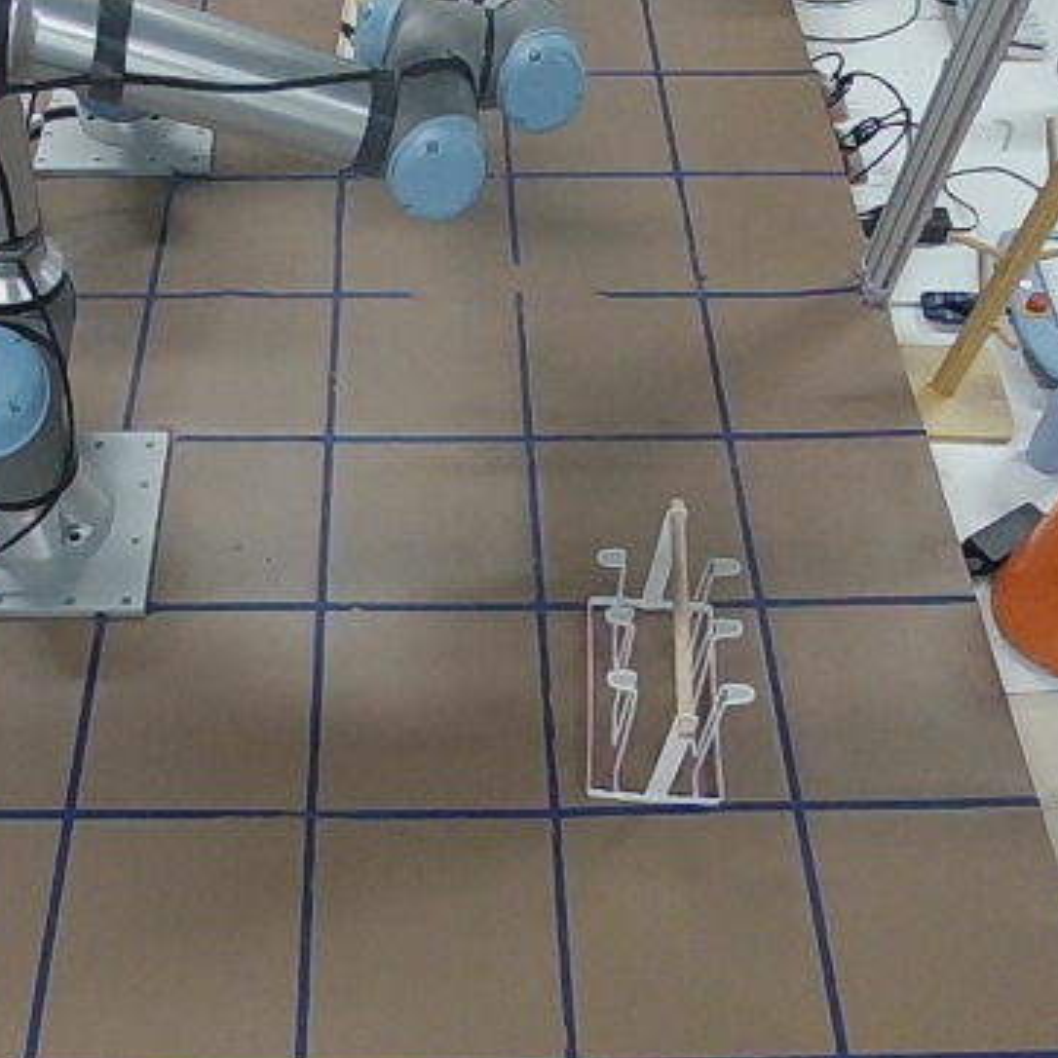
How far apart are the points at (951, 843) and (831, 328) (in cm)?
68.9
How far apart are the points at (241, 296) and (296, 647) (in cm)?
53.8
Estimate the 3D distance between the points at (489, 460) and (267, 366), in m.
0.31
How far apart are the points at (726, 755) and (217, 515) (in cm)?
62.2
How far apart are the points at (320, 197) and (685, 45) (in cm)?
66.4
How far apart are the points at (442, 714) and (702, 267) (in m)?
0.76
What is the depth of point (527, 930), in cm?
100.4
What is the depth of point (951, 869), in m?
1.03
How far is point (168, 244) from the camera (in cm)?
146.9
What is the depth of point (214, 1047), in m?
0.95
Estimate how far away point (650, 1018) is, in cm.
96.2
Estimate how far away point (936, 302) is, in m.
1.49
